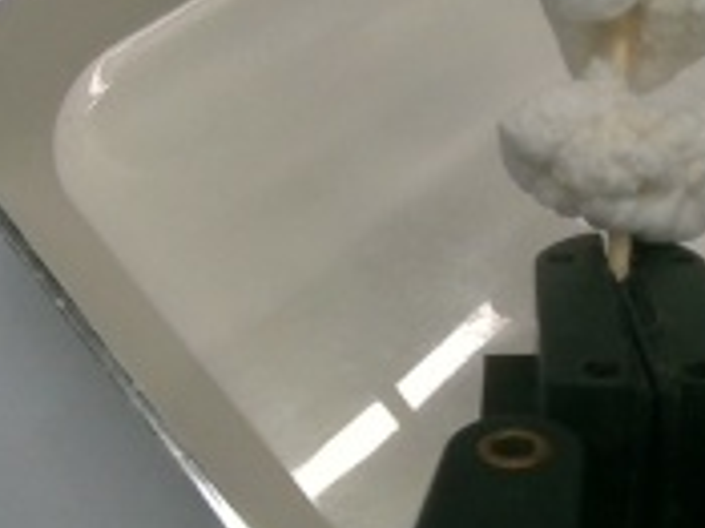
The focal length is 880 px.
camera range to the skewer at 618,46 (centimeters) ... 10.3
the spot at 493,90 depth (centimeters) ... 14.9
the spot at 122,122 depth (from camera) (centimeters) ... 15.1
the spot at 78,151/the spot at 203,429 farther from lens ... spot at 78,151
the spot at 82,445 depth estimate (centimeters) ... 13.4
